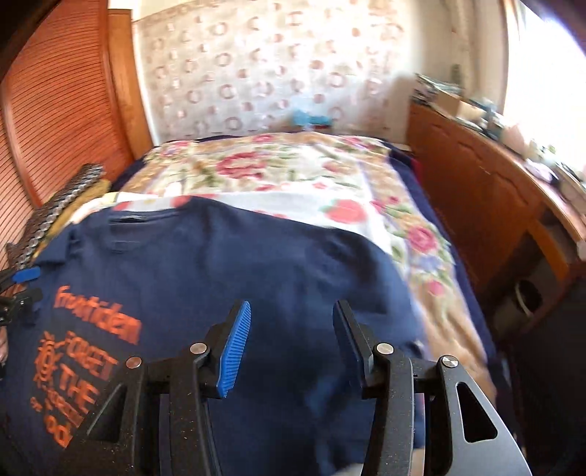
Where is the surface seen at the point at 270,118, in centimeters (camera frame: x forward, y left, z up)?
(175.3, 18.8, 116.0)

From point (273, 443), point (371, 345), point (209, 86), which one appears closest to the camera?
point (371, 345)

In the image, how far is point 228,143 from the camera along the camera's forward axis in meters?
1.213

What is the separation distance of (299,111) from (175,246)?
1.834 m

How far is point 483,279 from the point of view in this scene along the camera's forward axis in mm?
816

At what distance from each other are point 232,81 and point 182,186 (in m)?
1.316

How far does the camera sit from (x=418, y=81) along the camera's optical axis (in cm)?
123.2

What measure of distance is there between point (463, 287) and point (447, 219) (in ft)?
2.984

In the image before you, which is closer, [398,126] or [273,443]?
[273,443]

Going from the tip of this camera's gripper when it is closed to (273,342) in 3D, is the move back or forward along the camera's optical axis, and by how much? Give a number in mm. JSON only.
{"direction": "forward", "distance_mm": 57}

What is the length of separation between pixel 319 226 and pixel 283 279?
0.291 ft

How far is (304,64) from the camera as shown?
4.541 feet

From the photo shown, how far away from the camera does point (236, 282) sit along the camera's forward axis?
231 millimetres

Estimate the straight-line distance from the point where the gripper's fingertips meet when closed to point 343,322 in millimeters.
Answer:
40

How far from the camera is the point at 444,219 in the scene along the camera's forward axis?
1.208 m

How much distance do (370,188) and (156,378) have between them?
895 millimetres

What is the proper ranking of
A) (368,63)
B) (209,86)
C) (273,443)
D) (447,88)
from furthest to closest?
(209,86) > (368,63) > (447,88) > (273,443)

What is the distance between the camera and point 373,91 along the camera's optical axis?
4.813 feet

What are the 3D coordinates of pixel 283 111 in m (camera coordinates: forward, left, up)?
(1.704, 0.070, 1.202)

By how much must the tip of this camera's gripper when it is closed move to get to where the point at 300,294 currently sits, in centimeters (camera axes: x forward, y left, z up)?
(8.6, -0.8, -0.6)

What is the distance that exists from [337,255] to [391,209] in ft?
1.937

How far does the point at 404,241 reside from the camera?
2.033 ft

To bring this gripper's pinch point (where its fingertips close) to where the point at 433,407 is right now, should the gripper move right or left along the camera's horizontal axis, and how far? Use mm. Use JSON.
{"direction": "right", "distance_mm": 50}

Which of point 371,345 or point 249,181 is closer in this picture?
point 371,345

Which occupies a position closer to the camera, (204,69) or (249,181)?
(249,181)

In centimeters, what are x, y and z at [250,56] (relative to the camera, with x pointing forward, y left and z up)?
(133.5, 33.4, 158.8)

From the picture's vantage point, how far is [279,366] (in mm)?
172
